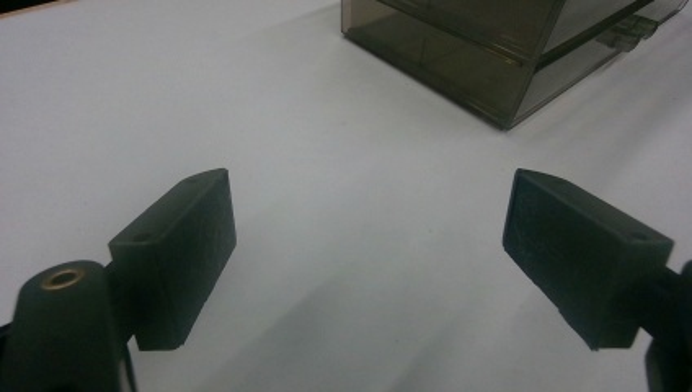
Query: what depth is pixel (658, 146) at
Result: 17.4 centimetres.
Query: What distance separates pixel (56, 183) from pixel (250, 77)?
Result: 11.1 centimetres.
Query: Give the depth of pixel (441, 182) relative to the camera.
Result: 15.6 centimetres.
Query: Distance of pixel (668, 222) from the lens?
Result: 14.3 centimetres.
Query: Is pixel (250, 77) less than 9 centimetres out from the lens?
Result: No.
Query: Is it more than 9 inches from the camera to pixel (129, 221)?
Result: No.
